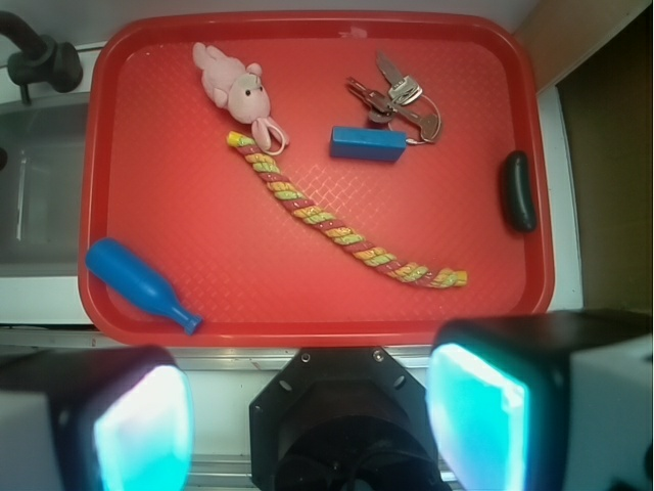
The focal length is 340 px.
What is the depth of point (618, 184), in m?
0.265
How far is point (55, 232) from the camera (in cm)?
30.5
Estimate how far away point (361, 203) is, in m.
0.305
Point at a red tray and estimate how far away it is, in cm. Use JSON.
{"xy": [317, 325], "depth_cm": 29.2}
